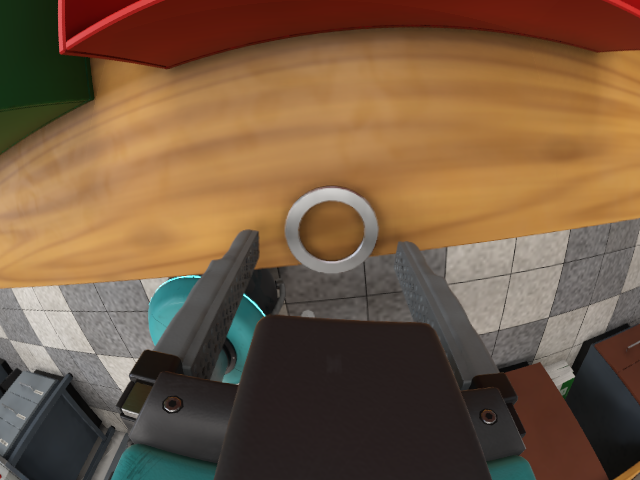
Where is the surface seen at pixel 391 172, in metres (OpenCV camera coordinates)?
(0.042, -0.040, 0.173)

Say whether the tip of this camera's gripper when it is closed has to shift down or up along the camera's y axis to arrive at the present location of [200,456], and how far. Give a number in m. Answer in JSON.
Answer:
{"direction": "down", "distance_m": 0.033}

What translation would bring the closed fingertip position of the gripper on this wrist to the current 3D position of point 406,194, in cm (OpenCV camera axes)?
(4.8, -3.3, 1.0)

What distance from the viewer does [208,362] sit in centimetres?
8.8

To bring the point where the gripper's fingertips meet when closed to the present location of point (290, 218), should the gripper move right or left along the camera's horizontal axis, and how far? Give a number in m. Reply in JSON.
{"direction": "left", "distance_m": 0.022}

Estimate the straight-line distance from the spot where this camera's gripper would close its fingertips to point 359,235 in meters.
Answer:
0.031

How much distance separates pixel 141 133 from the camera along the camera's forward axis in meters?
0.165

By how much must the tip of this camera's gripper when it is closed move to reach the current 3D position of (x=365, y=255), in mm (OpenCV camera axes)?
(24, 5, 23)

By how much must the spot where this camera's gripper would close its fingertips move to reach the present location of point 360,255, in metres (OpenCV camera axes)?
(0.021, 0.005, 0.023)

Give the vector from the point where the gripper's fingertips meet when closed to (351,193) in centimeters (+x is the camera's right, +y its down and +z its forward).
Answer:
(1.4, -3.2, 0.7)

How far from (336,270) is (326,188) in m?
0.054

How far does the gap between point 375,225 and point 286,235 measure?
5.5cm

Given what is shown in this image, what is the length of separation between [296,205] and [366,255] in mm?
54

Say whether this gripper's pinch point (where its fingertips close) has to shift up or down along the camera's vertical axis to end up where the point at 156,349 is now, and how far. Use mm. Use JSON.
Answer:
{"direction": "down", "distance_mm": 27}

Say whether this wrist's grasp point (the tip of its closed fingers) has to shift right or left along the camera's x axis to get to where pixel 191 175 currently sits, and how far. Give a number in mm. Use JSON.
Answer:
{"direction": "left", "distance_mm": 85}

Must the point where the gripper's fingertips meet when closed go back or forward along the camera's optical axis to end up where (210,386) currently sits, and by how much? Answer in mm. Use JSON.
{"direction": "back", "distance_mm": 111}

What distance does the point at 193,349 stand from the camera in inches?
3.15

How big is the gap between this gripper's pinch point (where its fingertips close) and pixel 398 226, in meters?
0.050

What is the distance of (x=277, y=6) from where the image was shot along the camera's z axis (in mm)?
93

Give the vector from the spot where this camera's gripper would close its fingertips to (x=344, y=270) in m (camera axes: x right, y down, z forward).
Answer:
(0.011, 0.014, 0.027)
